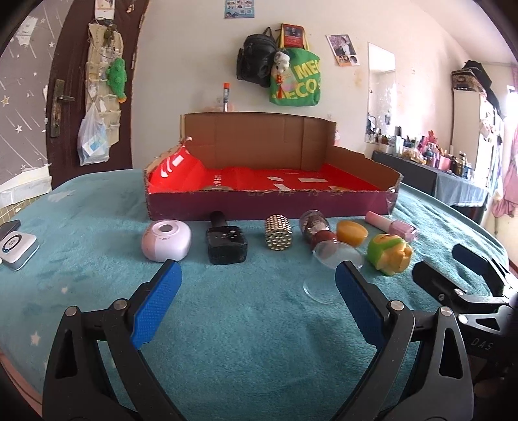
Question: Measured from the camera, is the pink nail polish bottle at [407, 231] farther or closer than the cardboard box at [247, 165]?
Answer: closer

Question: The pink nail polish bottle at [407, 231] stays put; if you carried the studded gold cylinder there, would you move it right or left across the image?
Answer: right

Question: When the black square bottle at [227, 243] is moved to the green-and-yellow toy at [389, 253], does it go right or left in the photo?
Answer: right

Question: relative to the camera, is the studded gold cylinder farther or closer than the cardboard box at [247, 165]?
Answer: closer

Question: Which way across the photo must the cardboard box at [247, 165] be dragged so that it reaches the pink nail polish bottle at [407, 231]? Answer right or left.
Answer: right

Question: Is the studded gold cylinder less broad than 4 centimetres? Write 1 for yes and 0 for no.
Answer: 1

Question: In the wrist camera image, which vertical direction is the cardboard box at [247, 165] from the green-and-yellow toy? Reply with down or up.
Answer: up

